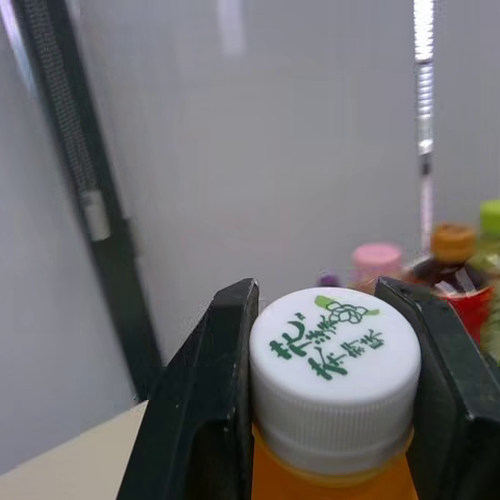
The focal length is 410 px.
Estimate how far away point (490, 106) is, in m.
0.842
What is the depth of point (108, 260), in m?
0.612
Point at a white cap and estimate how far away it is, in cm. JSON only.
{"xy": [336, 358], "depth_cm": 7.0}
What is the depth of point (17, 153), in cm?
50.8
